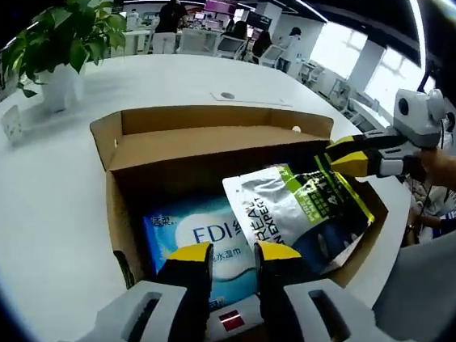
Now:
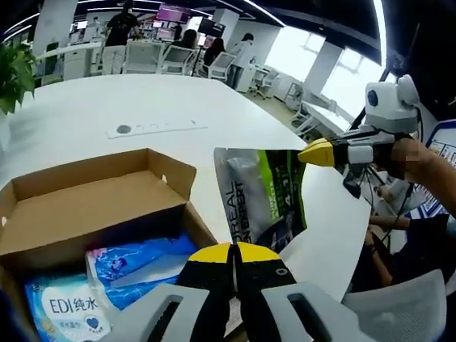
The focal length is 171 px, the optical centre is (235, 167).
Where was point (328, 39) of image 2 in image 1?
[370, 37]
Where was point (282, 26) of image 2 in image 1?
[325, 22]
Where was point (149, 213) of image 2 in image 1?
[314, 140]
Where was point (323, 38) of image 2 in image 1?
[366, 36]
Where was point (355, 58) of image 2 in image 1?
[396, 58]
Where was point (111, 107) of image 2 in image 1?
[203, 78]
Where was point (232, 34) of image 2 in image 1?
[276, 27]
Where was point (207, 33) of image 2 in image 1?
[254, 25]
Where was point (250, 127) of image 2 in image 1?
[320, 112]
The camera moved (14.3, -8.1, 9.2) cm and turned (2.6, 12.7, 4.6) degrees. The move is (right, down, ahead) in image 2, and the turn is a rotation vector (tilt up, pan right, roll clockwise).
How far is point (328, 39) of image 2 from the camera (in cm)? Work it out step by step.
Match in image 1: (370, 37)
Lens distortion: too large to triangulate
Depth by eye ≈ 333.7 cm
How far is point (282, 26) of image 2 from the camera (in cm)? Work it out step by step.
Match in image 1: (325, 22)
Lens distortion: too large to triangulate
Depth by eye ≈ 408.2 cm
